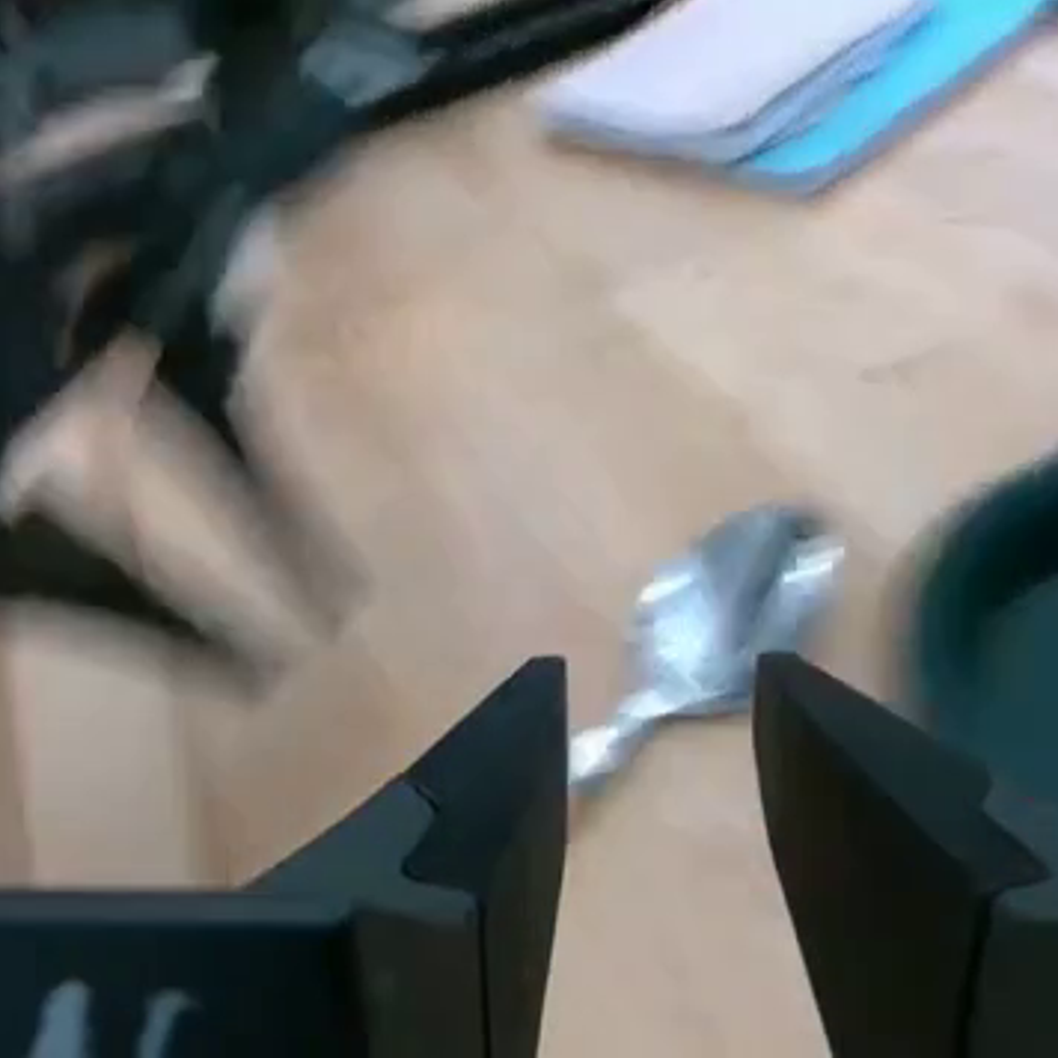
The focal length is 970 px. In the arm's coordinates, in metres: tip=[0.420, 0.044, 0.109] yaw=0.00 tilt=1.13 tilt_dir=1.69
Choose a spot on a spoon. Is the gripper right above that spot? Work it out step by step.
Spoon: at (714, 631)
Spot straight below the gripper: (754, 1015)
Offset right in the image ~ 0.002 m
Offset up in the image ~ 0.097 m
Image right, in the arm's axes = (cos(yaw), sin(yaw)) = (cos(0.00), sin(0.00)) = (1.000, 0.000)
Image up, in the arm's axes = (-sin(yaw), cos(yaw)) = (0.000, 1.000)
Move = offset right * image right + offset up * image up = 0.002 * (1.000, 0.000) + 0.097 * (0.000, 1.000) = (0.002, 0.097) m
Goal = tip + move = (0.420, 0.044) + (0.002, 0.097) = (0.422, 0.141) m
Length of the move = sqrt(0.002**2 + 0.097**2) = 0.097 m
Lined up (within 0.02 m)? 0.097 >= 0.02, so no
